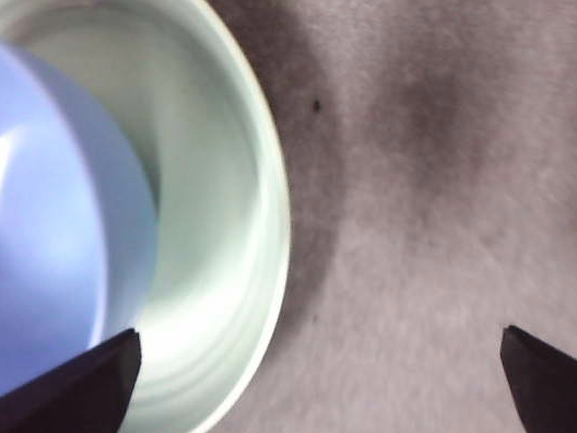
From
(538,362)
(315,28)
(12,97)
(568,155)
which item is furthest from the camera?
(12,97)

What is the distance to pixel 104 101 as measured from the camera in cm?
20.4

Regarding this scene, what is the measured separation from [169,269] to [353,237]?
0.257ft

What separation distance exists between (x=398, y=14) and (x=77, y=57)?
12.8cm

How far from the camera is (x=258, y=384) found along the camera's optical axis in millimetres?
197

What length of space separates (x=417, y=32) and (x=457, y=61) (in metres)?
0.02

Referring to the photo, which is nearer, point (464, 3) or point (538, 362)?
point (538, 362)

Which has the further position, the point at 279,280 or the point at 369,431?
the point at 369,431

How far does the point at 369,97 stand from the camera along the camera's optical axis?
16.7 cm

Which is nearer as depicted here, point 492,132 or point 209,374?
point 492,132

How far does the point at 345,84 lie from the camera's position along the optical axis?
0.17 meters

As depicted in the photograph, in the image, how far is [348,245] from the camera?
0.18 m

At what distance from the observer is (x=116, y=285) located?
0.15m

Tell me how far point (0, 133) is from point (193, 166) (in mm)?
84

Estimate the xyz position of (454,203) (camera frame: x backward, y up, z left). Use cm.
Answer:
(-16.1, 0.4, -5.5)

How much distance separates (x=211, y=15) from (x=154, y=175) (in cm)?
7.1

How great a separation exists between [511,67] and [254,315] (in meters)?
0.12

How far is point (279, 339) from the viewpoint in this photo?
0.19m

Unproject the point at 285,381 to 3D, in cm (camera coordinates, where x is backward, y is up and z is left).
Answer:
(-19.2, -6.4, 0.1)

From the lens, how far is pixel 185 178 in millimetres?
195

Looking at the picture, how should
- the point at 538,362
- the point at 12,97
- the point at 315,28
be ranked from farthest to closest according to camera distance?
the point at 12,97 > the point at 315,28 > the point at 538,362

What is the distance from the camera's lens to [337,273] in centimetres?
17.9

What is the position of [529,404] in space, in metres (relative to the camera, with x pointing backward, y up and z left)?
(-0.103, -0.041, -0.052)
